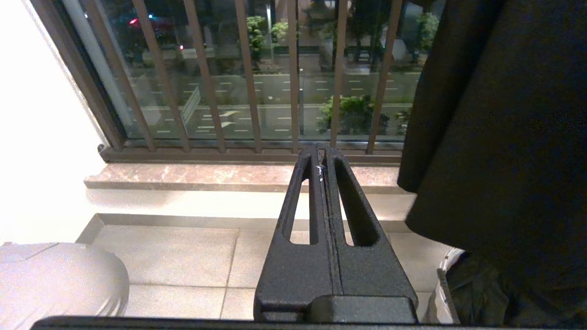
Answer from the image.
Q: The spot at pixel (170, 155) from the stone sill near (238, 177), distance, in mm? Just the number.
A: 254
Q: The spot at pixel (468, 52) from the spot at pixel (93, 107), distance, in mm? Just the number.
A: 1052
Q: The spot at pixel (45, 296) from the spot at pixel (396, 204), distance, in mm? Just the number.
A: 970
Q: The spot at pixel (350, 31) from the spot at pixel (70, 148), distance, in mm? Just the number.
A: 945
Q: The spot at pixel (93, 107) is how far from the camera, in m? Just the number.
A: 0.969
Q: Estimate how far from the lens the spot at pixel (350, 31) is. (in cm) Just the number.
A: 77.9
